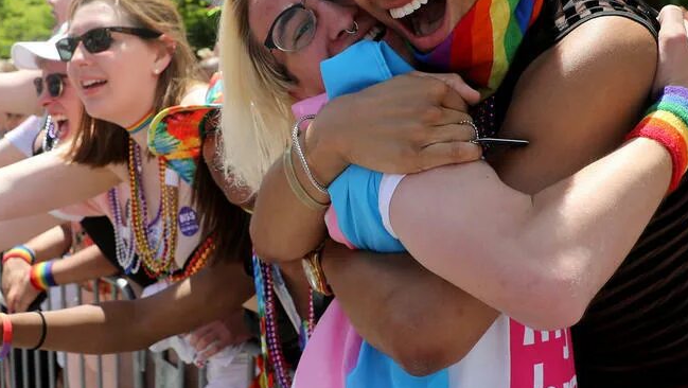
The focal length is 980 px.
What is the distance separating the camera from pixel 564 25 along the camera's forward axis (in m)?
1.55

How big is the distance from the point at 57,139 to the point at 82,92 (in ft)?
4.14

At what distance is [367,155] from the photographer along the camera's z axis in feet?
4.93

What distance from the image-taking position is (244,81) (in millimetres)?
2107

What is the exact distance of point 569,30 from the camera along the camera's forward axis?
153 cm

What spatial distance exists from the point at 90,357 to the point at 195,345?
133cm

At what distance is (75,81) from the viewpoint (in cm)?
317

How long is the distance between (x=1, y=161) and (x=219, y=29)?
127 inches

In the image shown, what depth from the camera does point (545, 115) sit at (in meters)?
1.49

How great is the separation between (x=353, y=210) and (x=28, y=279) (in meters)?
2.63

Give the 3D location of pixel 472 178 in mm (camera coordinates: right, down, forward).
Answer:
(186, -23, 1440)

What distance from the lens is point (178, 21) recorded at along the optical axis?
348cm

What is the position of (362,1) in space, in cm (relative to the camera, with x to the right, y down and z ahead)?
(3, -33, 167)

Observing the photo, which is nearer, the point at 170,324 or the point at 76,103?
the point at 170,324

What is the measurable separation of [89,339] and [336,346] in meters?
1.42

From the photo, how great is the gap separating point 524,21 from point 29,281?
2.81 meters

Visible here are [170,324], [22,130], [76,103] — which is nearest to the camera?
[170,324]

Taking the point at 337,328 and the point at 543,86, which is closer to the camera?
the point at 543,86

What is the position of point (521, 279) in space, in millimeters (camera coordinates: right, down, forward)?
(244, 117, 1380)

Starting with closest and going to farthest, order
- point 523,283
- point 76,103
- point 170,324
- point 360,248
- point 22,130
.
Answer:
point 523,283 → point 360,248 → point 170,324 → point 76,103 → point 22,130

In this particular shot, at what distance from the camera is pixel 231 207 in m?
2.91

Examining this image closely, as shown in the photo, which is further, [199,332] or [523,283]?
[199,332]

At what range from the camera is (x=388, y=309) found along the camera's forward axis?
1.57 metres
